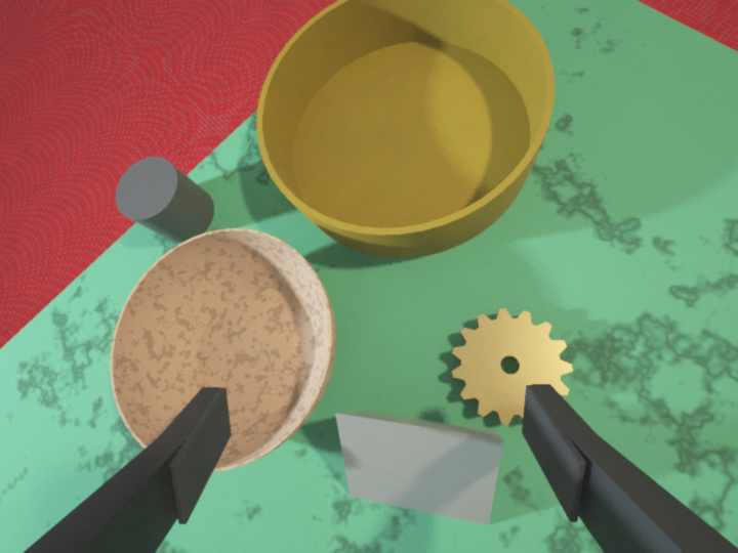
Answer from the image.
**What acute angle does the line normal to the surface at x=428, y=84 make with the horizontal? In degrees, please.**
90°

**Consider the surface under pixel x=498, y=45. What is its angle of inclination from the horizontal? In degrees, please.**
87°

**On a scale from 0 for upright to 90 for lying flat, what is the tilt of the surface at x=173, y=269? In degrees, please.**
13°

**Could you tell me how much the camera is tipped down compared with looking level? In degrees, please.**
70°

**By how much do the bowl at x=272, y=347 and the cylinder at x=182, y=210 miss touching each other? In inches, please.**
1 inch

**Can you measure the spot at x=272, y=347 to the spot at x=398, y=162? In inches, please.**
5 inches

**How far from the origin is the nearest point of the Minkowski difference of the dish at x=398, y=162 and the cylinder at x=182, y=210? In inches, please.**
2 inches

